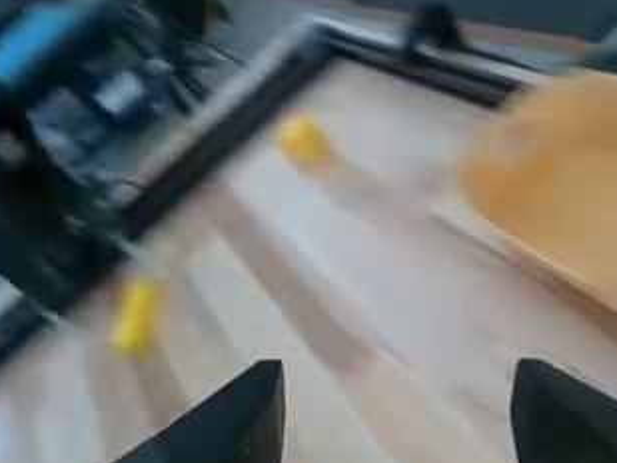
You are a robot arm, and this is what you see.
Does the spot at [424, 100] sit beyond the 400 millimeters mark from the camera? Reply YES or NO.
YES

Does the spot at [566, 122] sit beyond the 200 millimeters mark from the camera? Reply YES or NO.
YES

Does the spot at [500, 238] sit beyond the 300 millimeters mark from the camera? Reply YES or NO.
YES

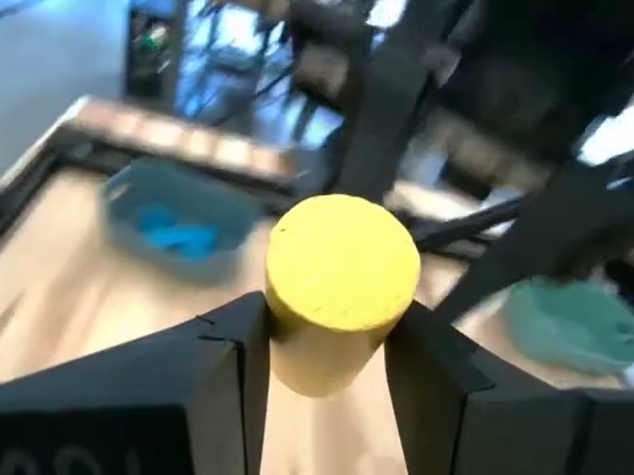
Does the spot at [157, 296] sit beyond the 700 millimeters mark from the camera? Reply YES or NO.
NO

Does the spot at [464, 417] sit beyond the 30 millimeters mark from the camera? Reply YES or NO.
YES

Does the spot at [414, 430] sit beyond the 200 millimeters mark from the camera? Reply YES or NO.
NO

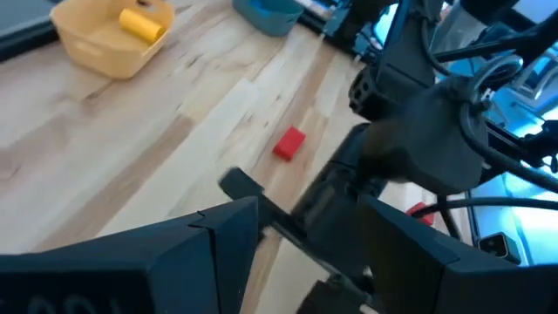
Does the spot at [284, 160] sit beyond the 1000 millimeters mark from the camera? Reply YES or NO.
NO

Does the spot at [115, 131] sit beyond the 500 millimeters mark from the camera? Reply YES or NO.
NO

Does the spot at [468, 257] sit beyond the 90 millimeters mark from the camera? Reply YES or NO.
NO

